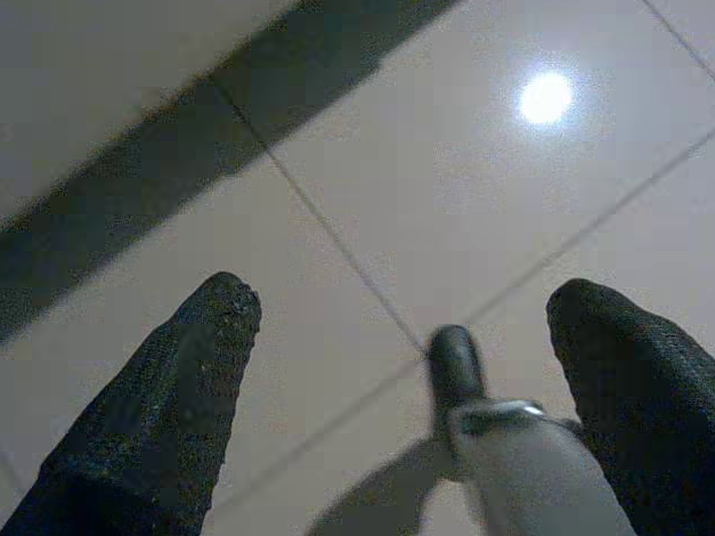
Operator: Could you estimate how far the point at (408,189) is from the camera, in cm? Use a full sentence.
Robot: The point at (408,189) lies at roughly 64.0 cm from the camera.
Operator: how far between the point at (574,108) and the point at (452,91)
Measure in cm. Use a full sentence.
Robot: A string stretched from the point at (574,108) to the point at (452,91) would measure 17.2 cm.
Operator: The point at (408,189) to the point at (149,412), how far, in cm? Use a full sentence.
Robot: The 3D distance between the point at (408,189) and the point at (149,412) comes to 59.9 cm.
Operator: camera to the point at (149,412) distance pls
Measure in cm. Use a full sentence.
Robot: The depth of the point at (149,412) is 6.4 cm.
